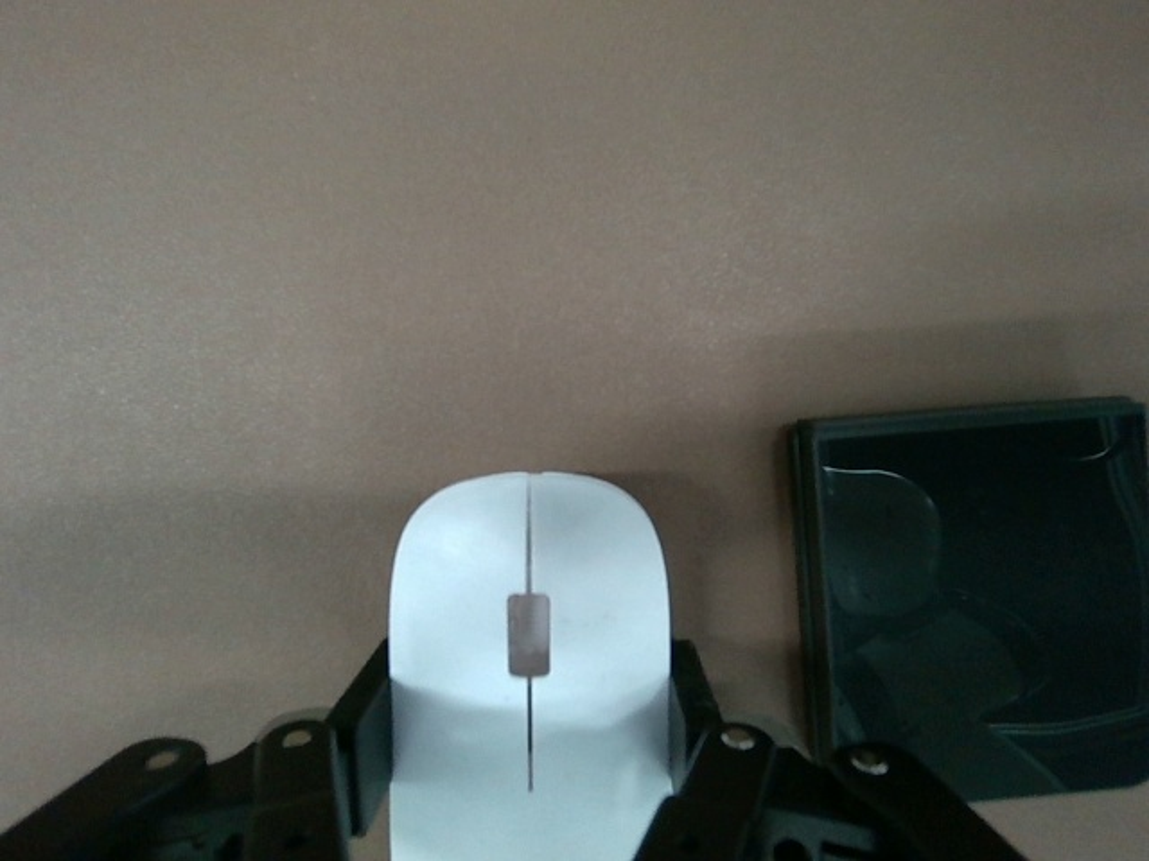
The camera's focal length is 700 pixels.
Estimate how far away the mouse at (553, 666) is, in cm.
13.6
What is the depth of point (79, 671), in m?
0.154
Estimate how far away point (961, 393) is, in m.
0.158
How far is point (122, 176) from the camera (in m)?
0.152
